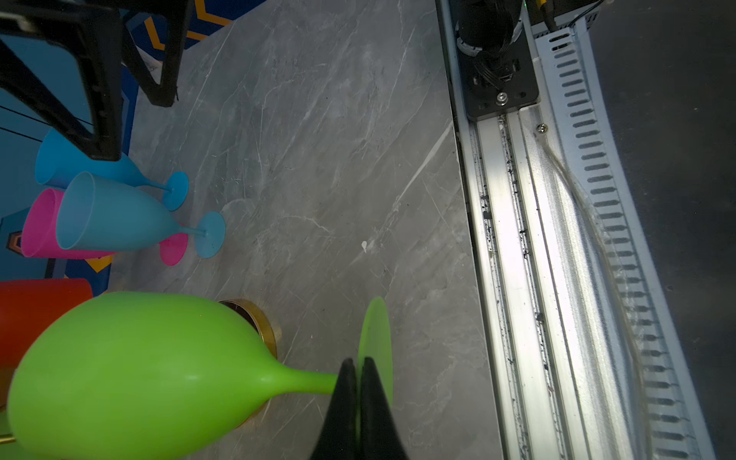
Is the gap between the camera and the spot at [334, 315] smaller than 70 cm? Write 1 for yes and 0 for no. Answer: 1
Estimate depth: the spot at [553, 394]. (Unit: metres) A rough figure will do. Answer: Approx. 0.23 m.
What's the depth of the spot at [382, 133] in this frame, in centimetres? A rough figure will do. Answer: Approx. 34 cm.
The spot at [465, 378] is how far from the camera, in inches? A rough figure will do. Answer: Approx. 10 in.
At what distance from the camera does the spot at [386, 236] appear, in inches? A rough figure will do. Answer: Approx. 12 in.
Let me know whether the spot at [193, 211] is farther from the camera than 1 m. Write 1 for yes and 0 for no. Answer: 0
